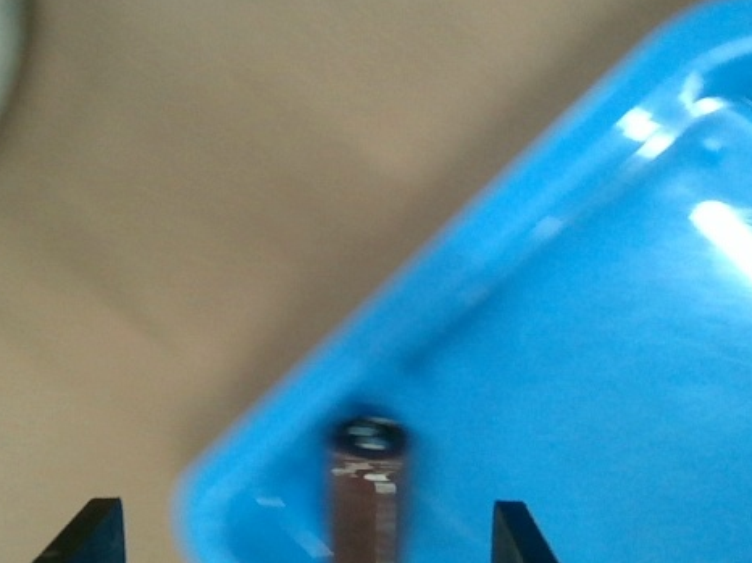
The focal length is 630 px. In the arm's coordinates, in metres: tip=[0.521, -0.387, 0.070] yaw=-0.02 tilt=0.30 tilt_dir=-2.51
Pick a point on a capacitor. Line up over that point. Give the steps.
Capacitor: at (367, 510)
Spot straight below the gripper: (340, 467)
Error right in the image: about 0.008 m
Error up in the image: about -0.015 m
Image right, in the arm's axes = (cos(yaw), sin(yaw)) = (cos(-0.02), sin(-0.02)) = (1.000, -0.020)
Image up, in the arm's axes = (-sin(yaw), cos(yaw)) = (0.020, 1.000)
Move = error right * image right + error up * image up = 0.008 * (1.000, -0.020) + (-0.015) * (0.020, 1.000) = (0.008, -0.015) m
New position = tip + move = (0.521, -0.387) + (0.008, -0.015) = (0.529, -0.402) m
Length of the move = sqrt(0.008^2 + (-0.015)^2) = 0.017 m
Lined up before moving (within 0.02 m)? 0.017 < 0.02, so yes
